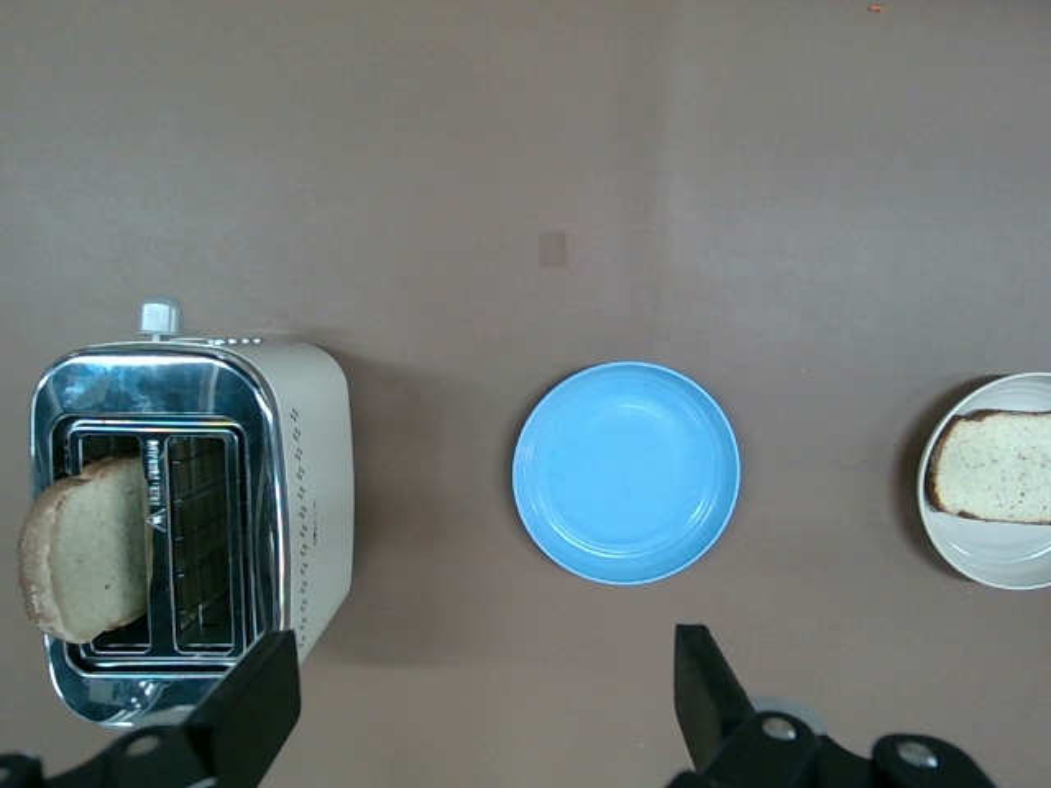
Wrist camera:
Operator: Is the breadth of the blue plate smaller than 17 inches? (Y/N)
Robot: Y
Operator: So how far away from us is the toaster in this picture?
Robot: 15.1 inches
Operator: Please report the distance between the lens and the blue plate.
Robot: 22.5 inches
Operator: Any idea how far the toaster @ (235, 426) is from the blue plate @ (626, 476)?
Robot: 12.9 inches
